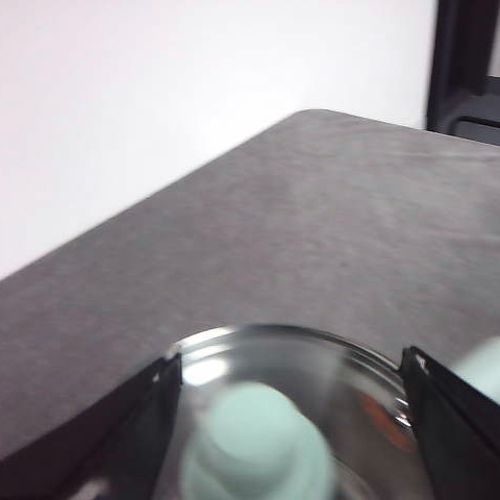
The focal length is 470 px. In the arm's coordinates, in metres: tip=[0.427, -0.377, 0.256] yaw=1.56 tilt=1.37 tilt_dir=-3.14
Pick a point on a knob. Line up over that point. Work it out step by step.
Knob: at (254, 444)
Going straight down, the gripper lands at: (310, 481)
Gap right in the image ≈ -0.016 m
Gap up in the image ≈ 0.002 m
Image right, in the arm's axes = (cos(yaw), sin(yaw)) = (cos(1.56), sin(1.56)) = (0.011, 1.000)
Image up, in the arm's axes = (-sin(yaw), cos(yaw)) = (-1.000, 0.011)
Move = gap right × image right + gap up × image up = -0.016 × (0.011, 1.000) + 0.002 × (-1.000, 0.011) = (-0.002, -0.016) m
Target = tip + move = (0.427, -0.377) + (-0.002, -0.016) = (0.425, -0.393) m
Length of the move = √((-0.002)² + (-0.016)²) = 0.016 m
Lined up already (within 0.02 m)? 0.016 < 0.02, so yes
